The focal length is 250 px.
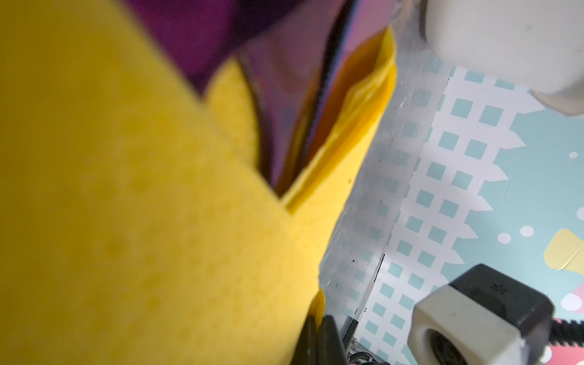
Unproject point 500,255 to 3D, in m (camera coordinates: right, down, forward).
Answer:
(0.411, 0.134, 0.443)

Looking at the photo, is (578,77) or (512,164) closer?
(578,77)

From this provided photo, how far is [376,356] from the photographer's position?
63.1 centimetres

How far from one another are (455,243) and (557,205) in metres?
0.175

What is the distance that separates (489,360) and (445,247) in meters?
0.508

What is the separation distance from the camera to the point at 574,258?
15.09 inches

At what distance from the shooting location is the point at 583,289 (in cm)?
38.3

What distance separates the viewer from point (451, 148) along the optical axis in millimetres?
464

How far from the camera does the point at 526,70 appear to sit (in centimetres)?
8.2

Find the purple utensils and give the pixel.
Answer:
(294,90)

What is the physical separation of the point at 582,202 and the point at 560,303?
0.593 ft

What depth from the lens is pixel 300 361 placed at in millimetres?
68

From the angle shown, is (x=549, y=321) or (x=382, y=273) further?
(x=382, y=273)

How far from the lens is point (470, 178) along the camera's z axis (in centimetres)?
45.3

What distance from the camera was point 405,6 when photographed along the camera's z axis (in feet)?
0.244

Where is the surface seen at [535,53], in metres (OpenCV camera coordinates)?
(0.081, -0.040, 0.075)

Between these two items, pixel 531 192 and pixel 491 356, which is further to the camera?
pixel 531 192

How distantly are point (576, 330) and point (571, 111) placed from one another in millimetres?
89
